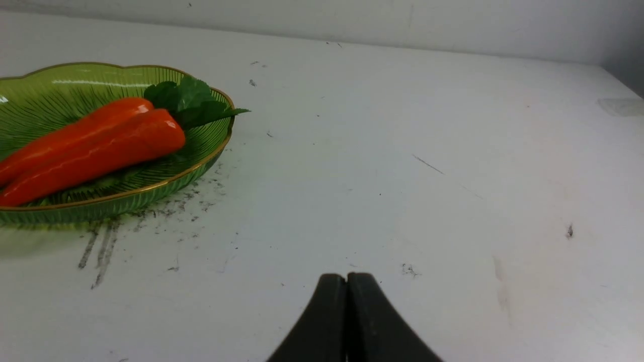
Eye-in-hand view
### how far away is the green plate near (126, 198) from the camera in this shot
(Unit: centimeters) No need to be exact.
About 32 cm.

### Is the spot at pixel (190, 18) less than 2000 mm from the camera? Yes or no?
Yes.

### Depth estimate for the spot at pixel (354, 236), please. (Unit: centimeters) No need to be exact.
About 36 cm.

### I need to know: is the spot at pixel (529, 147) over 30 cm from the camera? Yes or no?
Yes.

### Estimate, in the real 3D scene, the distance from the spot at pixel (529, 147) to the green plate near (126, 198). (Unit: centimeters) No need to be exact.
About 40 cm.

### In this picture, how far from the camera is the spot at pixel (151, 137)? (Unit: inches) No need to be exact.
About 14 in.

